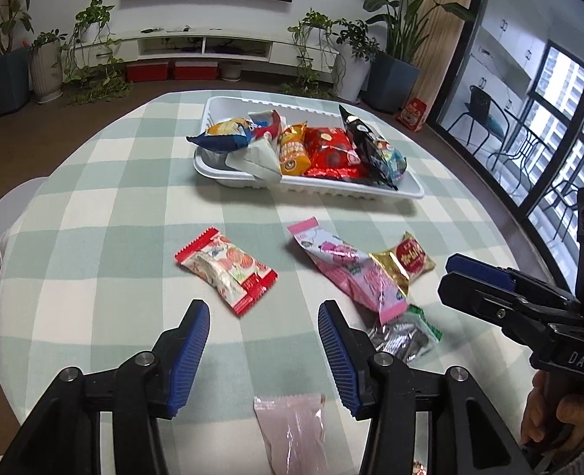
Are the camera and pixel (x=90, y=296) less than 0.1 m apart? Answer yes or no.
no
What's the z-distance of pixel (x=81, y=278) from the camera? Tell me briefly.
Roughly 0.17 m.
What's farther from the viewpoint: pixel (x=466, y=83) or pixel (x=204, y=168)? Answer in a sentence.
Pixel (x=466, y=83) is the farther one.
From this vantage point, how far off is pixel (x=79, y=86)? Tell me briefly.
Estimated at 1.45 m.
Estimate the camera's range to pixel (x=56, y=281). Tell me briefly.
Close to 0.16 m.
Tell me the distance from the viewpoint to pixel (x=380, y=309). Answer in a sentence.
Pixel (x=380, y=309) sits about 0.20 m away.
